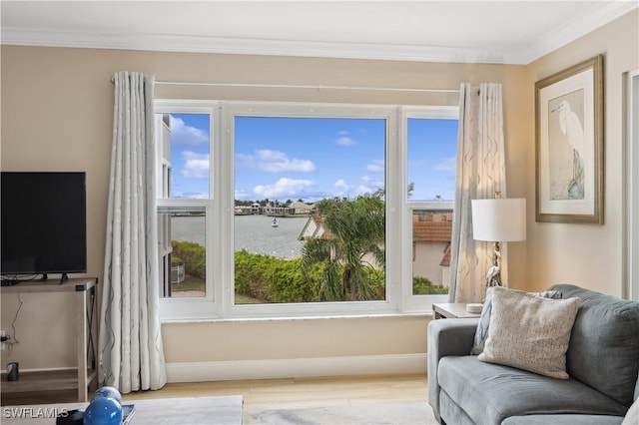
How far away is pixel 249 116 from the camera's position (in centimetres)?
382

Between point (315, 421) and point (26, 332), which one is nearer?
point (315, 421)

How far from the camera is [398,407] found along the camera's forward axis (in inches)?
123

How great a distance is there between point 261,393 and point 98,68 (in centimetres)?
266

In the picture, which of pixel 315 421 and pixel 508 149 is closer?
pixel 315 421

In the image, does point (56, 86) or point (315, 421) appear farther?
point (56, 86)

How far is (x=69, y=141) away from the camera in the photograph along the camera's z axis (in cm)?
351

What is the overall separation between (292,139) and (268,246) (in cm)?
90

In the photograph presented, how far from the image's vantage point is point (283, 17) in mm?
3201

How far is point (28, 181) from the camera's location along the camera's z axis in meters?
3.25

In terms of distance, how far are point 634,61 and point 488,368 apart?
203 cm

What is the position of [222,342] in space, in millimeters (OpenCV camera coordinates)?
(-748, 1001, 3666)

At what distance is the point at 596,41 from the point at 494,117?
34.2 inches

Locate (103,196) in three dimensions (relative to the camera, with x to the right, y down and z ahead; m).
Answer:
(-1.60, -0.12, 3.53)

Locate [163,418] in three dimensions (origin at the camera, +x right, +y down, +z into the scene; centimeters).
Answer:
(-68, 90, 208)

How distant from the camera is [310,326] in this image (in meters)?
3.75

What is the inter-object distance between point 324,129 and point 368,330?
167 cm

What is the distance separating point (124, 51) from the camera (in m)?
3.56

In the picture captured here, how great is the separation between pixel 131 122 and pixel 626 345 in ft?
10.8

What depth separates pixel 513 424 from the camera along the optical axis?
1985mm

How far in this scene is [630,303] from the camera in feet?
7.50
